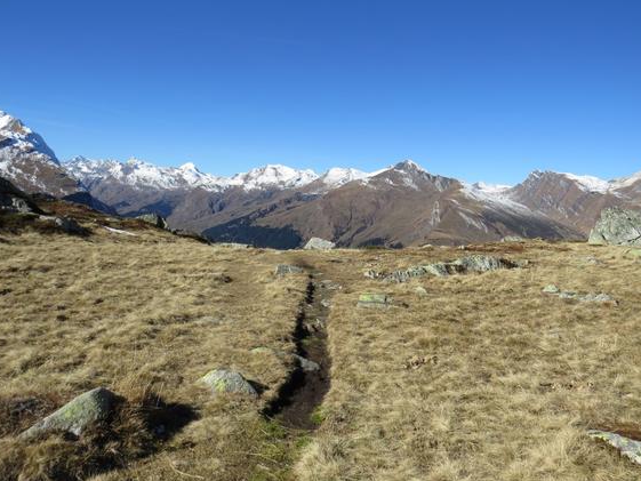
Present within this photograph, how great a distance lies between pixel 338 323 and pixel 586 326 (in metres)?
11.8

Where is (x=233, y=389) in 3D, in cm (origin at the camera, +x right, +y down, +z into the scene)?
(-266, 455, 1265)

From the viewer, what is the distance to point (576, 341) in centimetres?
1839

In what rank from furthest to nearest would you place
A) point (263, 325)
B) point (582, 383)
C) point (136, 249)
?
point (136, 249) → point (263, 325) → point (582, 383)

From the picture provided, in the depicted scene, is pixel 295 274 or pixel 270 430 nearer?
pixel 270 430

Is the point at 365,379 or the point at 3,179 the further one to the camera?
the point at 3,179

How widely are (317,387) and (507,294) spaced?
17904 mm

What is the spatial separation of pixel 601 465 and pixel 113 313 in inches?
777

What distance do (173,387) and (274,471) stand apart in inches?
194

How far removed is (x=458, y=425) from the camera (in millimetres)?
11324

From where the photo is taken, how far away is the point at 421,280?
31517 millimetres

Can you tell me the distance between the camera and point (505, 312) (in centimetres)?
2331

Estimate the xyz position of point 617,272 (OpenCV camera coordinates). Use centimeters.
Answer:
(2269, 248, 3307)

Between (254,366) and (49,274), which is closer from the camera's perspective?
(254,366)

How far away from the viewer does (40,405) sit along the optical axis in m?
10.4

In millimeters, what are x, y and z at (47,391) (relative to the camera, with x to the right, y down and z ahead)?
(-7732, 4277, 11490)

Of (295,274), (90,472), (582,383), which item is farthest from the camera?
(295,274)

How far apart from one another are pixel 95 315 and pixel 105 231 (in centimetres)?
3664

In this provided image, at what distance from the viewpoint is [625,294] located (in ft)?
86.4

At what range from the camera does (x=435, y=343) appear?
18.1 metres

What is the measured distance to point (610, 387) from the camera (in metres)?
13.6

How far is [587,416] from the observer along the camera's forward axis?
11580 mm

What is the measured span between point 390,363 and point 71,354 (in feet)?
38.2
